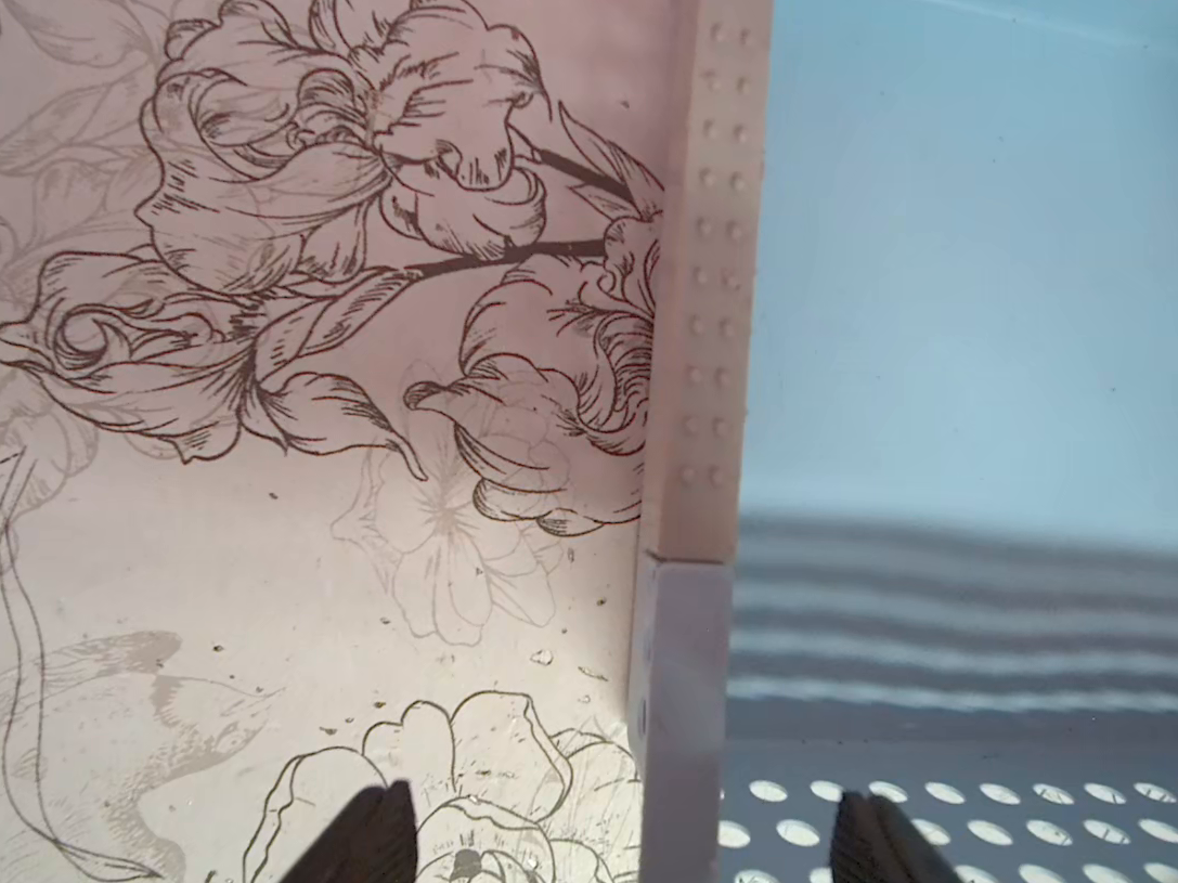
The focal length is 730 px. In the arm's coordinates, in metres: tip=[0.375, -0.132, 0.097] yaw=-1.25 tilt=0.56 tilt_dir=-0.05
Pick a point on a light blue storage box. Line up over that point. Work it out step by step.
Light blue storage box: pixel (1030, 289)
Spot straight below the gripper: (626, 825)
Offset right in the image: about 0.131 m
Offset up in the image: about 0.088 m
Image right, in the arm's axes = (cos(yaw), sin(yaw)) = (cos(-1.25), sin(-1.25)) = (0.315, -0.949)
Image up, in the arm's axes = (-sin(yaw), cos(yaw)) = (0.949, 0.315)
Move = offset right * image right + offset up * image up = 0.131 * (0.315, -0.949) + 0.088 * (0.949, 0.315) = (0.125, -0.097) m
New position = tip + move = (0.375, -0.132) + (0.125, -0.097) = (0.500, -0.229) m
Distance to move = sqrt(0.125^2 + (-0.097)^2) = 0.158 m
Already lined up (within 0.02 m)? 0.158 >= 0.02, so no
